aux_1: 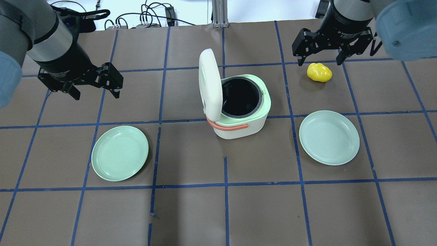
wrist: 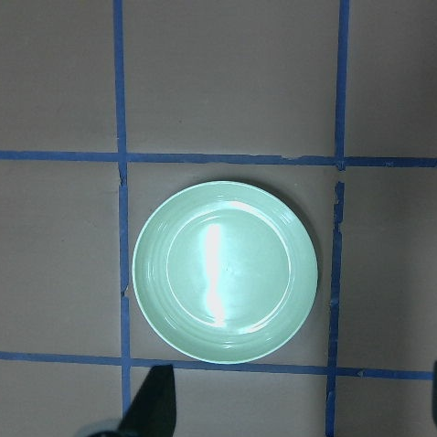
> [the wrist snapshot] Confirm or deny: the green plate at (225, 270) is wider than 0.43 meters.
no
